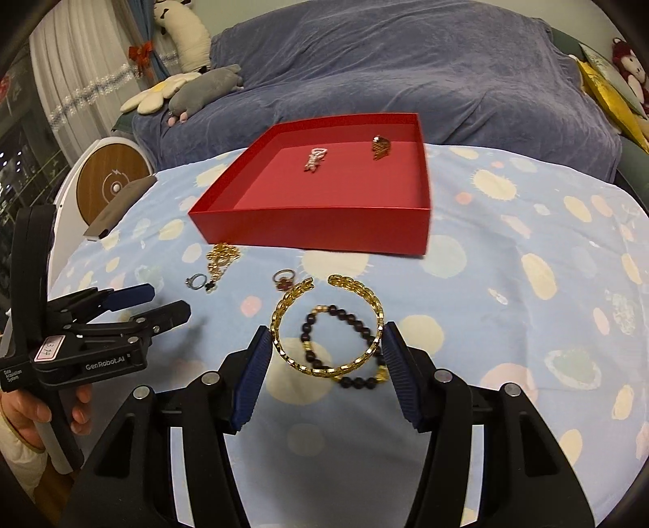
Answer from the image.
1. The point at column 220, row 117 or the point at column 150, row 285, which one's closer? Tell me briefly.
The point at column 150, row 285.
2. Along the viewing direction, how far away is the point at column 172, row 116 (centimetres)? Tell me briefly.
Depth: 93.0 cm.
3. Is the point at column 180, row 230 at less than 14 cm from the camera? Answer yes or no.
no
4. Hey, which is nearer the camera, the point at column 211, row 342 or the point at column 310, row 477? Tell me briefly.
Looks like the point at column 310, row 477.
